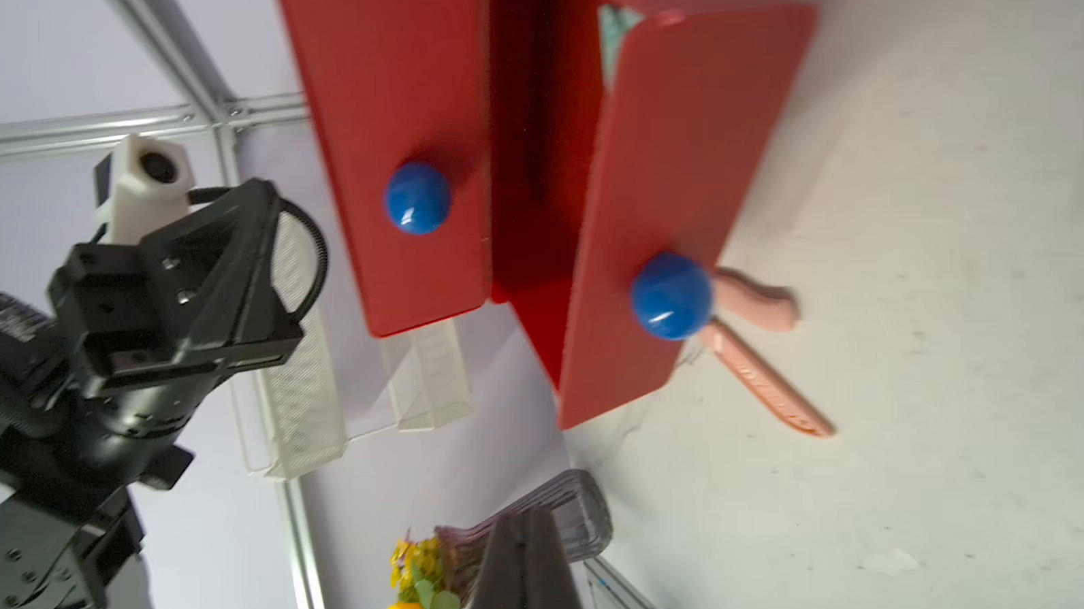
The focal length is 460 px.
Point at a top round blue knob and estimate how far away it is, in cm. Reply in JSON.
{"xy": [417, 200], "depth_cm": 21.2}
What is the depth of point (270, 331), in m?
0.262
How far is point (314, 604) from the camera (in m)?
0.625
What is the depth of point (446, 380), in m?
0.596
